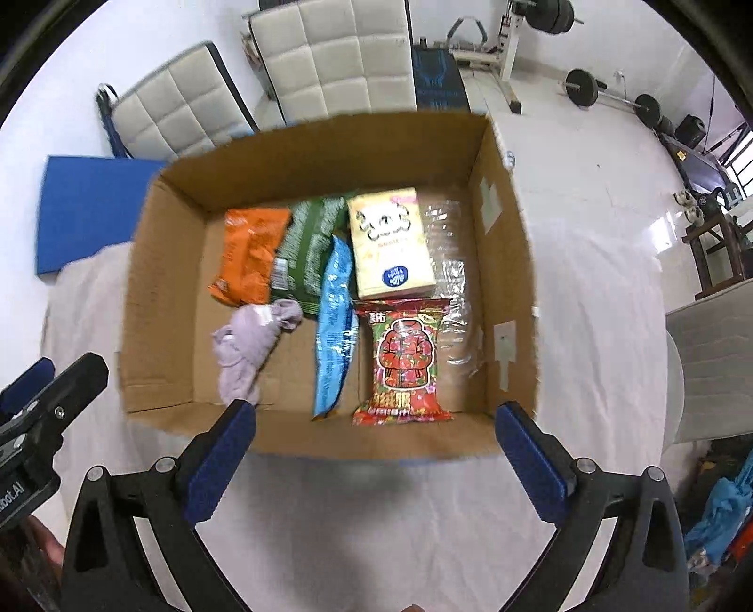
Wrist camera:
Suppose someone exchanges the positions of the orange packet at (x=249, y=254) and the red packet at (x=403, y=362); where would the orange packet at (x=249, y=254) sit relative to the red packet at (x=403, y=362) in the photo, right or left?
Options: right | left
right
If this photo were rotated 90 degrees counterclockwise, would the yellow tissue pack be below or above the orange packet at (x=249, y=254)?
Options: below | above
above
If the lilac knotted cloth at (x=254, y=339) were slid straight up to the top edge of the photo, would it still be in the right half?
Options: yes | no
no
